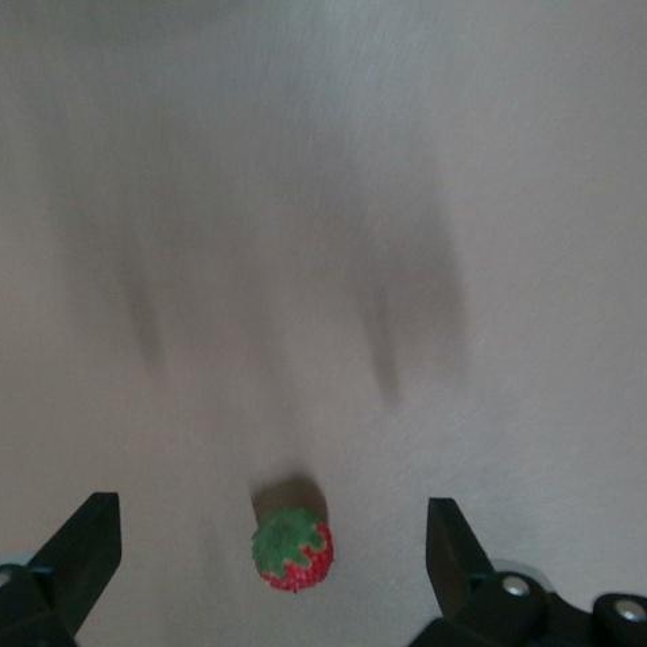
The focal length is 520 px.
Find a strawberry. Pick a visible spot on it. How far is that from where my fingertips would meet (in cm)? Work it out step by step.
Where the fingertips would meet: at (274, 526), depth: about 16.4 cm
Strawberry: at (293, 542), depth: about 20.5 cm
Ahead = object depth - fingertip depth = 20.5 - 16.4 = 4.1 cm
Right of the fingertips: about 0.5 cm
Down from the fingertips: about 2.2 cm
Straight-line distance = sqrt(ahead^2 + right^2 + down^2) = sqrt(4.1^2 + 0.5^2 + 2.2^2) = 4.7 cm
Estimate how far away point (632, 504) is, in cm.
20.4
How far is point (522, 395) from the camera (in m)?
0.203
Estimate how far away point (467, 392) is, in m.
0.206
